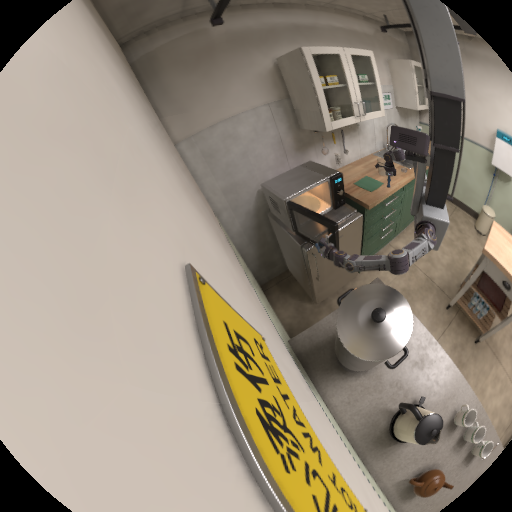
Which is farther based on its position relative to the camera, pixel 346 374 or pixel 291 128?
pixel 291 128

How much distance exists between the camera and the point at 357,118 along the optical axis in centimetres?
101.3

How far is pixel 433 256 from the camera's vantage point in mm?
1525

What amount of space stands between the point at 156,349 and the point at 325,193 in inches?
56.68

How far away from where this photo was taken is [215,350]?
8.9 cm

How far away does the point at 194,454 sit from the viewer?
0.03 m

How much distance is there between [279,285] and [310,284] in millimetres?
608

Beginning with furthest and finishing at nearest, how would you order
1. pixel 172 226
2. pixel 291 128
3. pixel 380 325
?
1. pixel 291 128
2. pixel 380 325
3. pixel 172 226

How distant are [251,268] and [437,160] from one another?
1793 mm

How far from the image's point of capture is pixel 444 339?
996mm

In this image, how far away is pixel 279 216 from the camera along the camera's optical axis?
4.643 ft

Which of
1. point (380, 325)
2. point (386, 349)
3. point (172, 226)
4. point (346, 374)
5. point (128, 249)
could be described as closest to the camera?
point (128, 249)

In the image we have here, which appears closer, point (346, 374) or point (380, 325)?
point (380, 325)

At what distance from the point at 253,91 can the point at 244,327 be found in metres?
1.44

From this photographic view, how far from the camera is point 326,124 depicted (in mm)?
985

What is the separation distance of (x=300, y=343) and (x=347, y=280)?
1.15 metres

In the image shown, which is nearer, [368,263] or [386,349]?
[386,349]

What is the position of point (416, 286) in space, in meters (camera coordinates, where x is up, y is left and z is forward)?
(-0.314, -1.654, 1.446)

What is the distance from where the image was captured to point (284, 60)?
30.79 inches

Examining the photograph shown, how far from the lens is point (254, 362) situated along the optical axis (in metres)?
0.14

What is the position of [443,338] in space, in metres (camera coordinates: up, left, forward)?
(-0.759, -1.724, 1.008)

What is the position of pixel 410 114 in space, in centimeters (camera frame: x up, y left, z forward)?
(193.7, -211.5, 144.5)

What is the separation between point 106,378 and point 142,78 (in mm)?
1435
